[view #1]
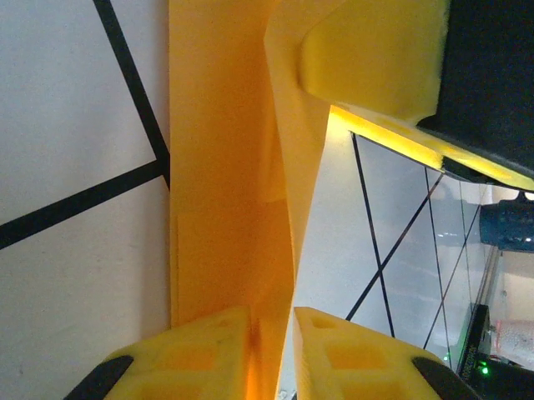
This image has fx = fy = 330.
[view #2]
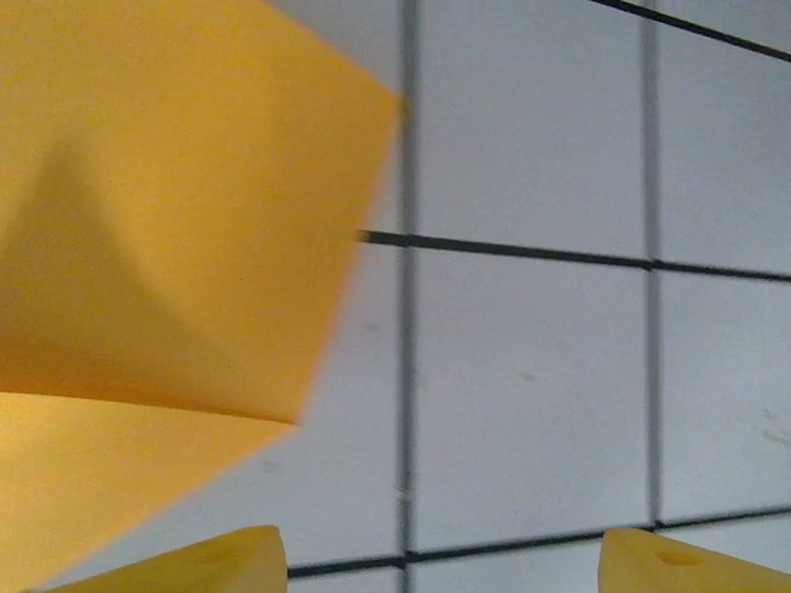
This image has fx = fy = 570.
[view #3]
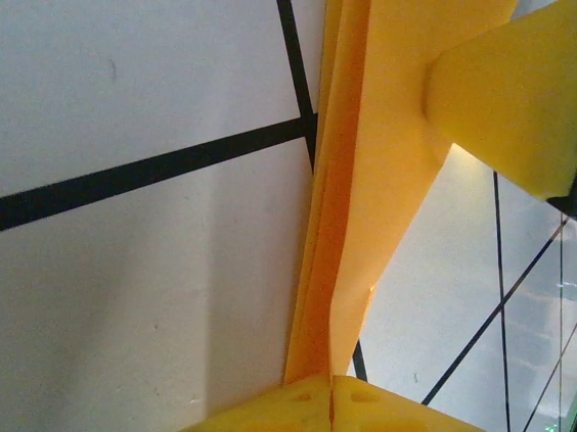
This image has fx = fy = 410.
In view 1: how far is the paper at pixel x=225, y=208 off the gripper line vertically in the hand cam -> 2.9 cm up
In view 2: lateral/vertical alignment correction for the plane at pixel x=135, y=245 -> 8.0 cm to the left, then 3.0 cm up
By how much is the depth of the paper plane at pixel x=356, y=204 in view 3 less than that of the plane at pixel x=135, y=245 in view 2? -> 5.2 cm
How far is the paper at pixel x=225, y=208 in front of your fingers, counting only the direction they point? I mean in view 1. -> about 1.4 cm
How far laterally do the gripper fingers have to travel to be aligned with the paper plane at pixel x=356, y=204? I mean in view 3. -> 0.6 cm to the right
